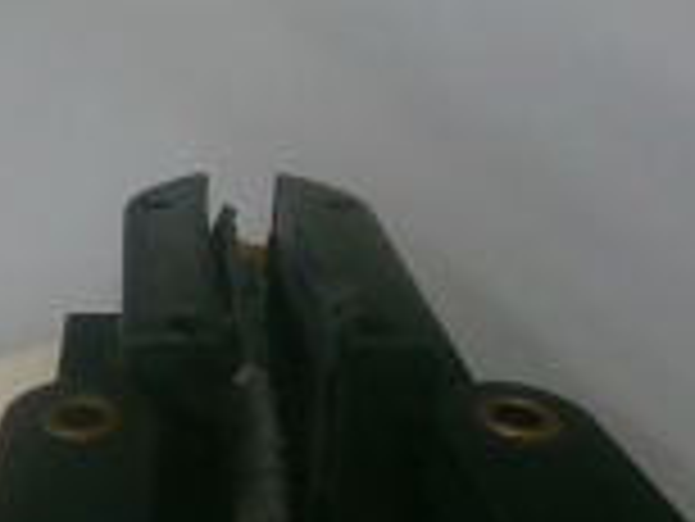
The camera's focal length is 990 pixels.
Query: Camera distance of the point at <374, 447> in centimetres?
Result: 8.0 centimetres
Query: I want to know how far the point at <501, 61> is from the camera. Give it in centimetres.
Result: 20.2 centimetres
Query: Of the point at <361, 410> and the point at <647, 124>, which sits deeper in the scene?
Result: the point at <647, 124>
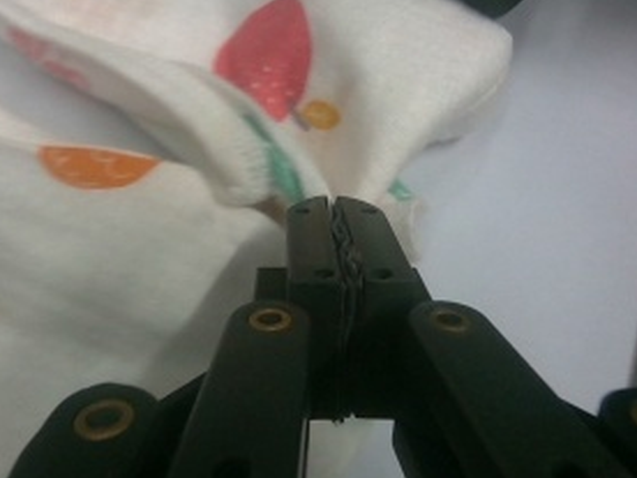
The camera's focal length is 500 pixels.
Query: Camera distance of the point at <328, 317> in centimetres?
Result: 7.6 centimetres
Query: I want to know how far the point at <552, 93> is from the camera. Give it in centimetres.
Result: 16.2 centimetres
Query: Of the point at <63, 17> and the point at <195, 412>, which sits deeper in the scene?
Result: the point at <63, 17>
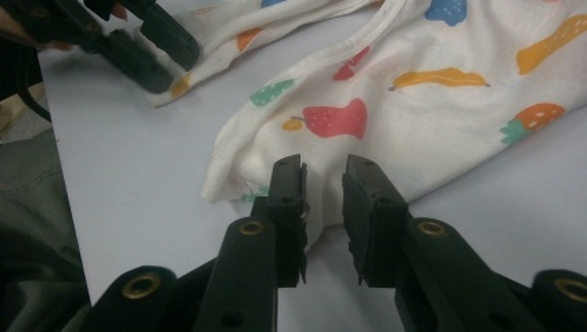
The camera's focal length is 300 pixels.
Query: Camera distance of the point at <218, 75> in centimetres?
Result: 21.0 centimetres
Query: I want to know how far the point at <233, 119> is from the camera. Give it in centimetres.
Result: 14.1 centimetres
Query: Of the point at <198, 222> and the point at <154, 144>, which sits deeper in the scene?
Result: the point at <154, 144>
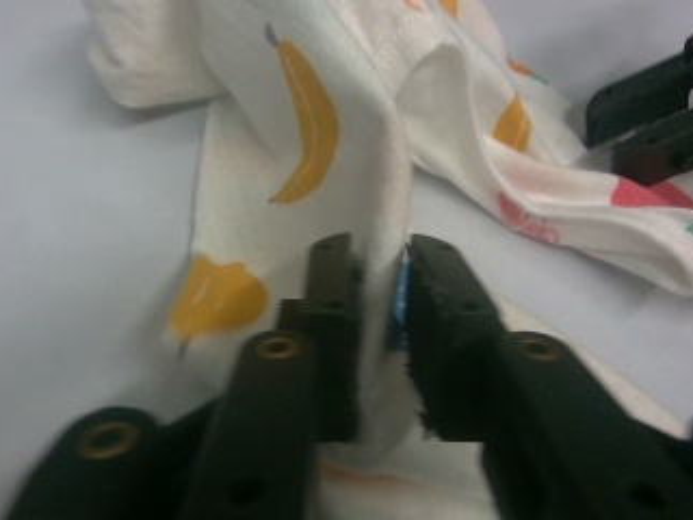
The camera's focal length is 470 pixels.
Query: Camera distance of the point at <553, 68> in centimetres?
Result: 22.8 centimetres
Query: I want to know how far the point at <351, 293> is from the camera. Give it in centimetres.
Result: 8.7 centimetres
Query: Of the point at <648, 35> and the point at <505, 284>, which sits deeper in the scene?
Result: the point at <648, 35>
